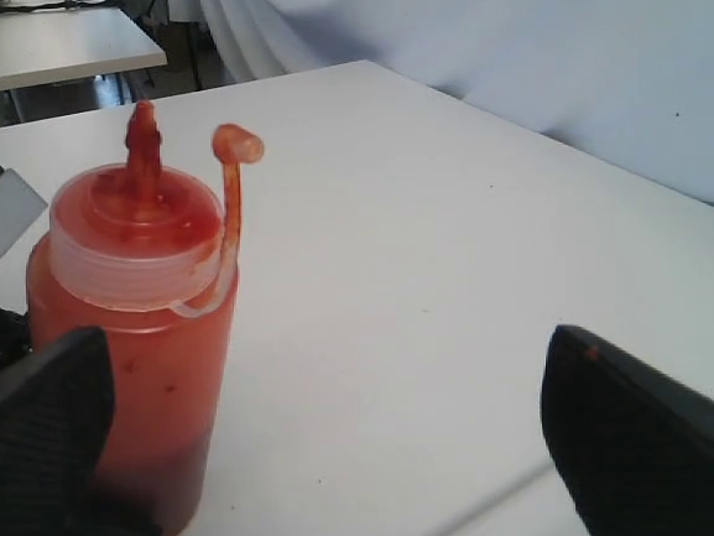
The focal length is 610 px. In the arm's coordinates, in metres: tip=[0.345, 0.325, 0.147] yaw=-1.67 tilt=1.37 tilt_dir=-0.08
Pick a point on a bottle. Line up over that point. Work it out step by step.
Bottle: pixel (135, 258)
Going straight down, the gripper lands: below the picture
Gap right in the picture ≈ -0.056 m
Gap up in the picture ≈ 0.066 m
Picture right, in the arm's axes = (cos(yaw), sin(yaw)) = (cos(-1.67), sin(-1.67)) = (-0.099, -0.995)
Picture up, in the arm's axes = (-sin(yaw), cos(yaw)) = (0.995, -0.099)
Move = gap right × picture right + gap up × picture up = -0.056 × (-0.099, -0.995) + 0.066 × (0.995, -0.099) = (0.071, 0.049) m
Target = tip + move = (0.345, 0.325) + (0.071, 0.049) = (0.416, 0.374) m
Length of the move = √(0.071² + 0.049²) = 0.086 m
Lined up already (within 0.02 m)? 0.086 ≥ 0.02, so no
